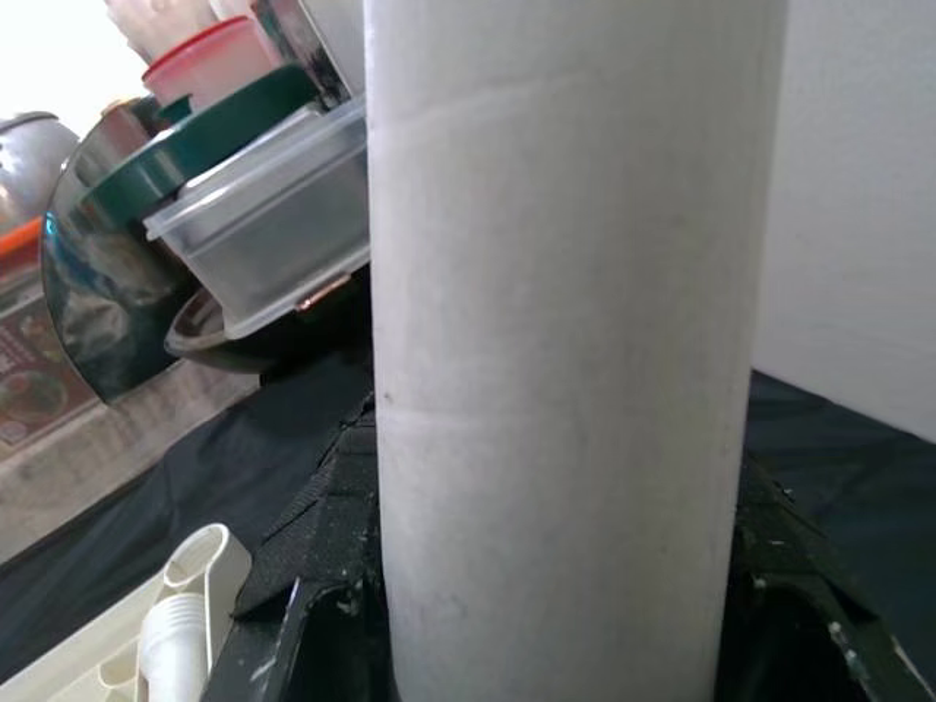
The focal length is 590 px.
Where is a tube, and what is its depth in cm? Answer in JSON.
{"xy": [571, 152], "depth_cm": 5.1}
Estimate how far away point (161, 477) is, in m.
0.641
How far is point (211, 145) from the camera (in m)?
0.642
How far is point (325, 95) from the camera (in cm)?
68.4
